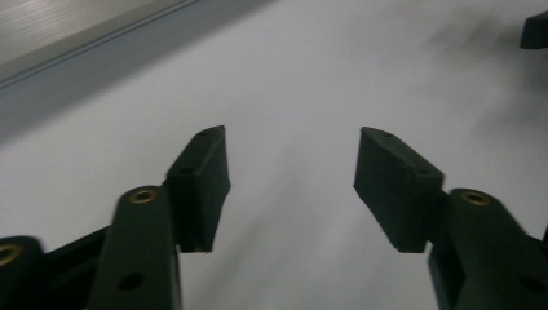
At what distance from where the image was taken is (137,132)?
17.2cm

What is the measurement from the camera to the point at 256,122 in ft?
0.61

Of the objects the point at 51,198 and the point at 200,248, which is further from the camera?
the point at 51,198

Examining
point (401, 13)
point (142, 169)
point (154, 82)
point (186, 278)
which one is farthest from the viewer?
point (401, 13)

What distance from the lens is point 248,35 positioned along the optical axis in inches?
9.22

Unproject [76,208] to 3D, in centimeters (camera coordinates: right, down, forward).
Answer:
(-10.2, 2.8, 14.4)

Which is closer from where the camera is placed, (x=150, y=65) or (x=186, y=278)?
(x=186, y=278)

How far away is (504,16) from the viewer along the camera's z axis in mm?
293

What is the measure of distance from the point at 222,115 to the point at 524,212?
0.636 ft

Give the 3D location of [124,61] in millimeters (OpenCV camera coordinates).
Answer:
(-110, -69, 205)

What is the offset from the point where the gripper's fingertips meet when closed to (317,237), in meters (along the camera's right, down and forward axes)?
(0.013, 0.041, 0.035)

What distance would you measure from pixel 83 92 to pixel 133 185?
83mm

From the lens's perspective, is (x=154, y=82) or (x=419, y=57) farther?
(x=419, y=57)

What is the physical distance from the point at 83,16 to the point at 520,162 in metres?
0.32

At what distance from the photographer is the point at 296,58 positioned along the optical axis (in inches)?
8.80

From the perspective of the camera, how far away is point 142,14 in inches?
8.52

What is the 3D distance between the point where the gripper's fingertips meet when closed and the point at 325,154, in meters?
0.07

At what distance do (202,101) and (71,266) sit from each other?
0.462 ft

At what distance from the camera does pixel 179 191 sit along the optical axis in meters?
0.08

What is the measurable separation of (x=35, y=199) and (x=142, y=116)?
0.07 meters

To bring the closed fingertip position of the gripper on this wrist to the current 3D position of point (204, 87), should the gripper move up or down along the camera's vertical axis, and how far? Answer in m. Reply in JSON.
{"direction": "up", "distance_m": 0.050}

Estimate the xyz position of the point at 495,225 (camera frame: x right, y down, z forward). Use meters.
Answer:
(0.051, 0.016, 0.064)

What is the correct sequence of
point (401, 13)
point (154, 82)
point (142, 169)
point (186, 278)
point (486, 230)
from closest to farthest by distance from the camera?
point (486, 230)
point (186, 278)
point (142, 169)
point (154, 82)
point (401, 13)

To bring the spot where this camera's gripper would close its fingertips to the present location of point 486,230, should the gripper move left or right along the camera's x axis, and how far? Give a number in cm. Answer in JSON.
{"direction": "right", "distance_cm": 3.8}

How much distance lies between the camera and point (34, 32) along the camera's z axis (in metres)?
0.19

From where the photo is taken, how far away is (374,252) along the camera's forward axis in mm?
145

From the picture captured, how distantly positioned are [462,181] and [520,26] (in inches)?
8.93
